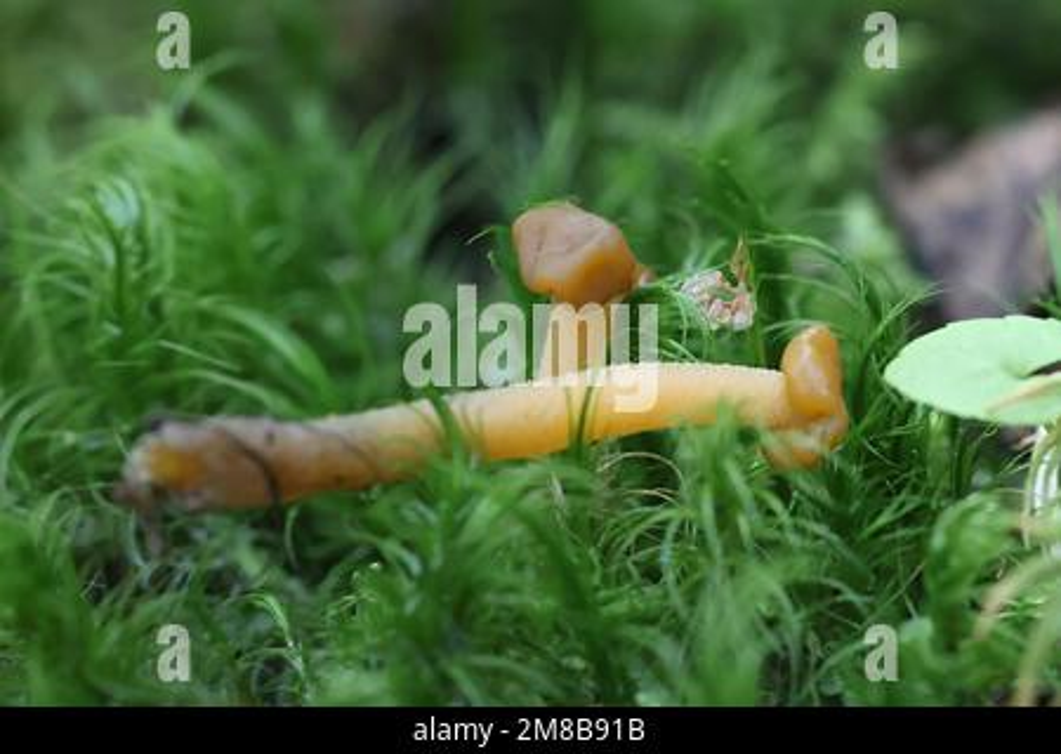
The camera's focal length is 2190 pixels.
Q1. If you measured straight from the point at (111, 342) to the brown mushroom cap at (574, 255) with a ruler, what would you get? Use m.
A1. 0.041 meters

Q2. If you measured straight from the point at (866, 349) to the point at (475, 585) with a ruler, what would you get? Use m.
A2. 0.035 meters

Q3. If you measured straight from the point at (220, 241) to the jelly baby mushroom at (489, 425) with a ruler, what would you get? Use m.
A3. 0.056 meters

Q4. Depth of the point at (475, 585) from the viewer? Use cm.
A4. 13.9 centimeters

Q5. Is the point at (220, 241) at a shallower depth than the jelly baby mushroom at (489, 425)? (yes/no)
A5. No

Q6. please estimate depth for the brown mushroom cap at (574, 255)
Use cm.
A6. 15.6 centimeters

